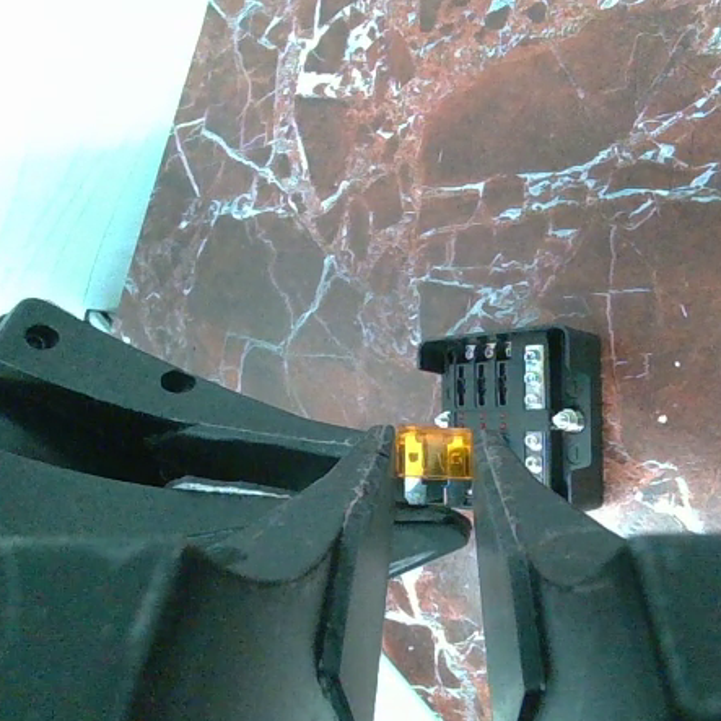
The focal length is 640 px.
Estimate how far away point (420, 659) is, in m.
0.355
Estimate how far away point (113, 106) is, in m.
0.597
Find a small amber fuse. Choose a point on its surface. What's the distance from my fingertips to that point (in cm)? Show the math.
Where the fingertips would meet: at (414, 441), depth: about 14.9 cm
Small amber fuse: at (428, 451), depth: about 14.6 cm
Forward = object depth - fingertip depth = 14.6 - 14.9 = -0.3 cm
Right of the fingertips: about 0.3 cm
Down from the fingertips: about 0.2 cm
Straight-line distance = sqrt(forward^2 + right^2 + down^2) = sqrt((-0.3)^2 + 0.3^2 + 0.2^2) = 0.5 cm
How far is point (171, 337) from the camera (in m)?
0.567
